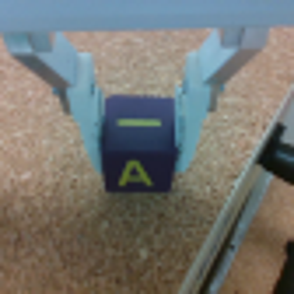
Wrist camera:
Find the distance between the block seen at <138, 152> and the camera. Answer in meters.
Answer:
Approximately 0.180 meters.
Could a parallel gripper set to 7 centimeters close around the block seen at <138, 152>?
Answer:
yep
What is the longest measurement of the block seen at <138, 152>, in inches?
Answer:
That's around 2.0 inches.
